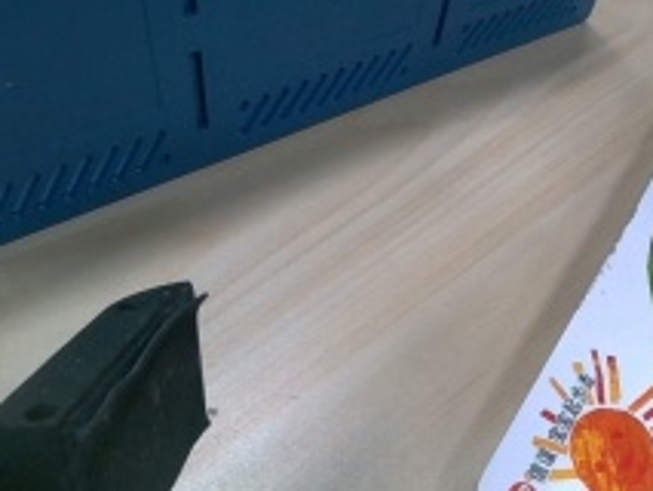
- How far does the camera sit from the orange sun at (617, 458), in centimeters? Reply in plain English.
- The scene depth at the orange sun at (617, 458) is 15cm.
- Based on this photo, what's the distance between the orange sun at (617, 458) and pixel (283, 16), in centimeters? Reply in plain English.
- Measured point to point, the orange sun at (617, 458) and pixel (283, 16) are 14cm apart.
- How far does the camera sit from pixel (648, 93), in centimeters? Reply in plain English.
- The photo places pixel (648, 93) at a depth of 24cm.
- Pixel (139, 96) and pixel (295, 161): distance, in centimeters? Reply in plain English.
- A straight line from pixel (139, 96) to pixel (295, 161) would be 6cm long.
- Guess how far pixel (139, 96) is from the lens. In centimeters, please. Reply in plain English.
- Looking through the camera, pixel (139, 96) is about 17cm away.
